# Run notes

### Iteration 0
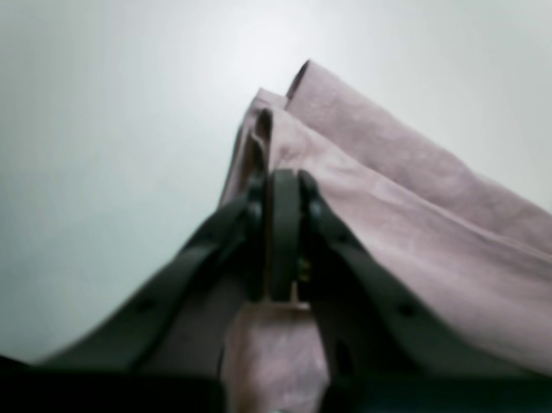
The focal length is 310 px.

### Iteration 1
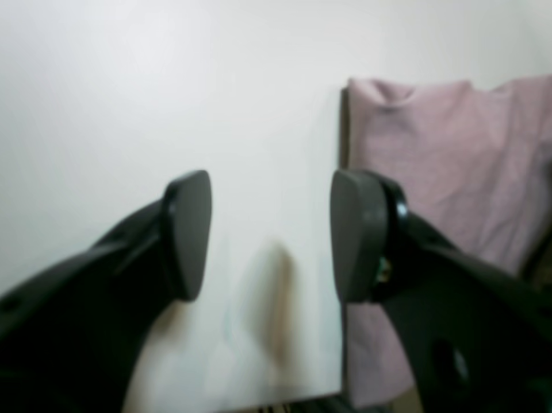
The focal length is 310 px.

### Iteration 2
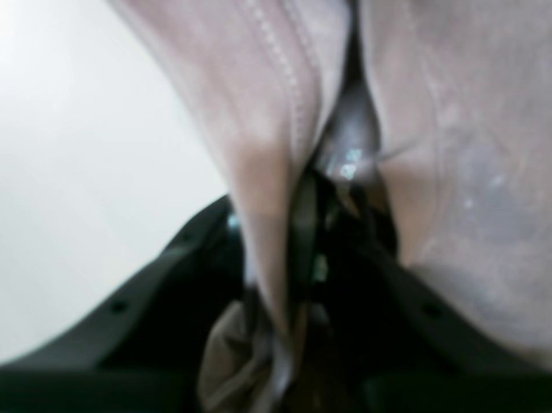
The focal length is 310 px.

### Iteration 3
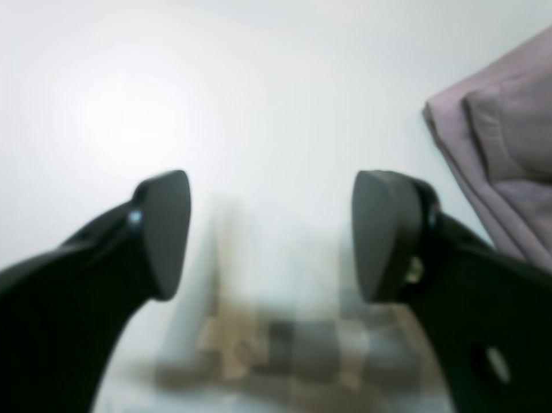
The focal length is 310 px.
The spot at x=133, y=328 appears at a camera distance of 14.9cm.
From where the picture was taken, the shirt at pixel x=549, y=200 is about 16.6cm away.
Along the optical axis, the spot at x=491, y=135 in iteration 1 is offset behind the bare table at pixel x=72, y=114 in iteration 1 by 8.2cm.
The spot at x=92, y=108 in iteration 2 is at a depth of 9.6cm.
